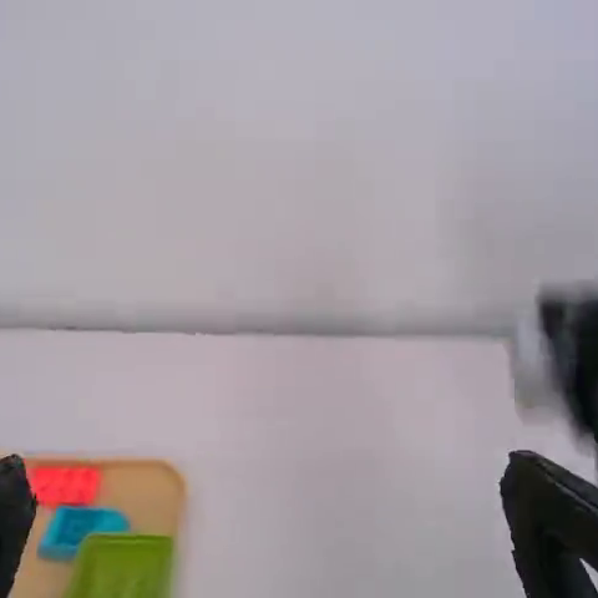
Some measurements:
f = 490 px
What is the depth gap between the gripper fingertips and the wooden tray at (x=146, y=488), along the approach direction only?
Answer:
Along the gripper's pointing direction, the wooden tray at (x=146, y=488) lies ahead of the fingertips by 23.2 cm.
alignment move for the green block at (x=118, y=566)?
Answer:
Centering the claw on the green block at (x=118, y=566) means moving it 10.3 cm left and 24.0 cm down.
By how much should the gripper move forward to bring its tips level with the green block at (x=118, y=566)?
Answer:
Counting only the direction the gripper points, the green block at (x=118, y=566) is ahead of the jaw tips by 15.1 cm.
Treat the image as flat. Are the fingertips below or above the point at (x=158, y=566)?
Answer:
The fingertips appear above the point at (x=158, y=566) in the image.
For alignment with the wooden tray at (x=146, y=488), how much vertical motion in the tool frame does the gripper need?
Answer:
The up/down move of the end effector in its own frame that lines it up with the wooden tray at (x=146, y=488) is 25.2 cm down.
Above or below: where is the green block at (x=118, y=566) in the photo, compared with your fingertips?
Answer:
In the photo, the green block at (x=118, y=566) is below the fingertips.
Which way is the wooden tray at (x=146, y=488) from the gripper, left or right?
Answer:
The wooden tray at (x=146, y=488) lies to the gripper's left.
